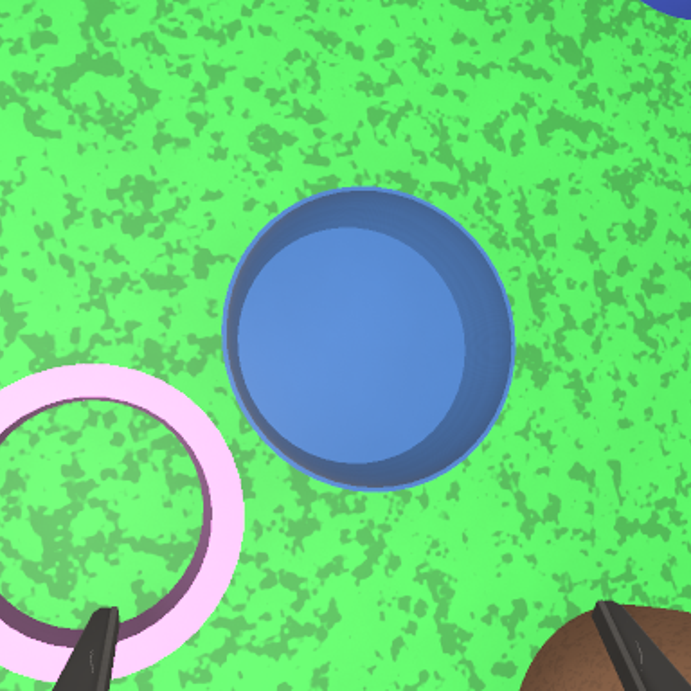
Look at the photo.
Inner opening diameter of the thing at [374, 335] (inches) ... 4.1
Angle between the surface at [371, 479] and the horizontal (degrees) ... 71
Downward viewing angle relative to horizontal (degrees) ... 71
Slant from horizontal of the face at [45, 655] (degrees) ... 1
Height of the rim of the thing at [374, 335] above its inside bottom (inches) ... 0.9
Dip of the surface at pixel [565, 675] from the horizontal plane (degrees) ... 85
